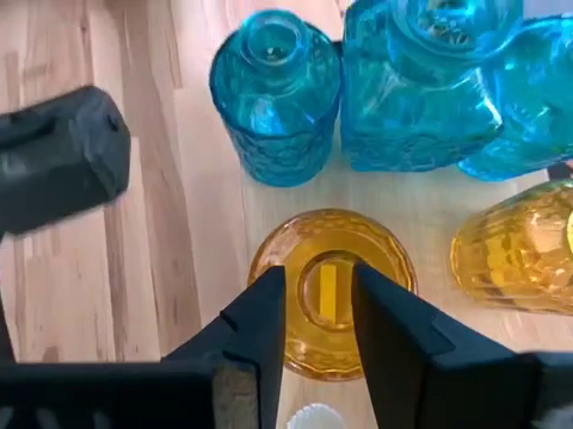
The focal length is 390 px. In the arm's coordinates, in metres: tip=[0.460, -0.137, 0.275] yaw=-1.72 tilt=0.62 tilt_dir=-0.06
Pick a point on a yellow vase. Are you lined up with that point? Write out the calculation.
Yellow vase: at (554, 252)
Spot straight below the gripper: (318, 282)
Gap right in the picture ≈ 0.097 m
Gap up in the picture ≈ 0.016 m
Picture right, in the arm's axes = (cos(yaw), sin(yaw)) = (cos(-1.72), sin(-1.72)) = (-0.149, -0.989)
Picture up, in the arm's axes = (-sin(yaw), cos(yaw)) = (0.989, -0.149)
Move = gap right * picture right + gap up * picture up = 0.097 * (-0.149, -0.989) + 0.016 * (0.989, -0.149) = (0.001, -0.098) m
New position = tip + move = (0.460, -0.137) + (0.001, -0.098) = (0.461, -0.235) m
Distance to move = sqrt(0.001^2 + (-0.098)^2) = 0.098 m
Lined up (within 0.02 m)? 0.098 >= 0.02, so no
